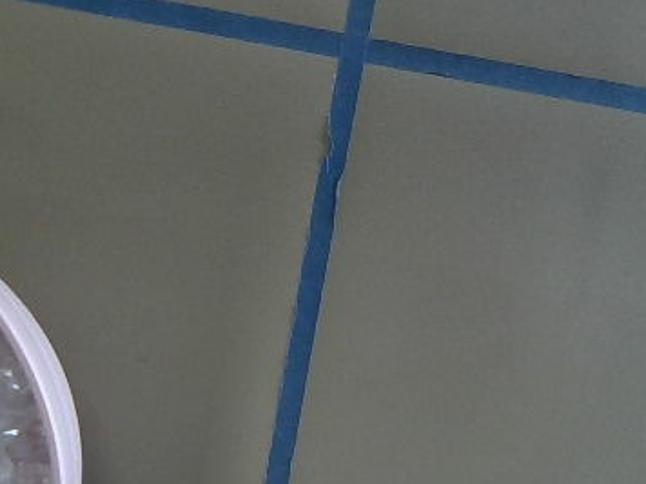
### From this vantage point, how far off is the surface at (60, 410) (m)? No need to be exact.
0.27m, roughly.

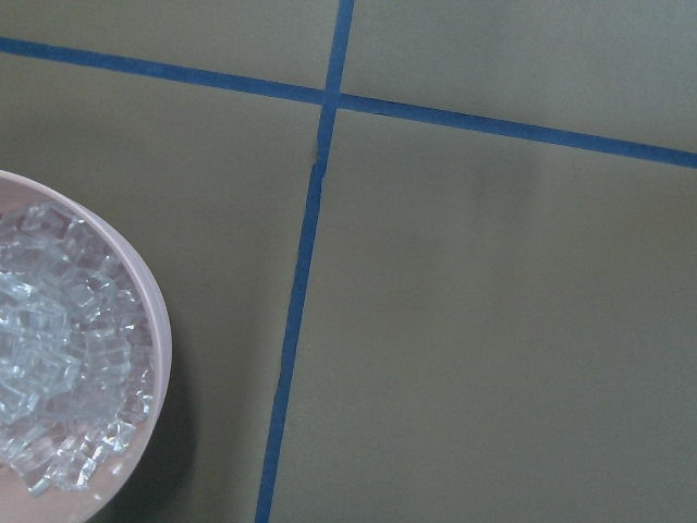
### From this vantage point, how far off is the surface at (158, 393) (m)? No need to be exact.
0.26m, roughly.

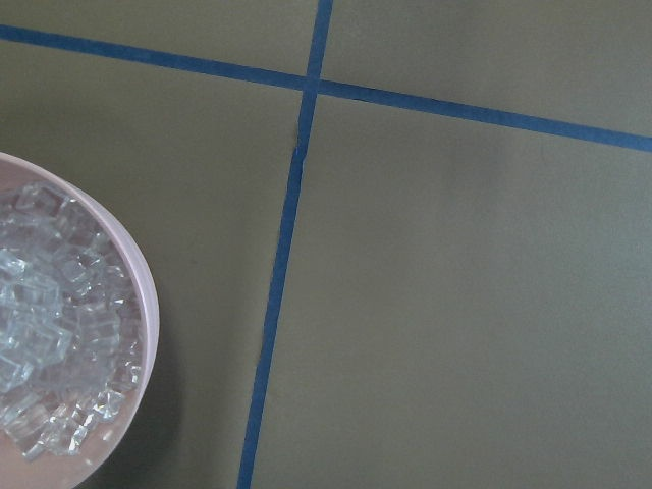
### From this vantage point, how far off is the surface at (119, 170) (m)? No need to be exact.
0.34m, roughly.

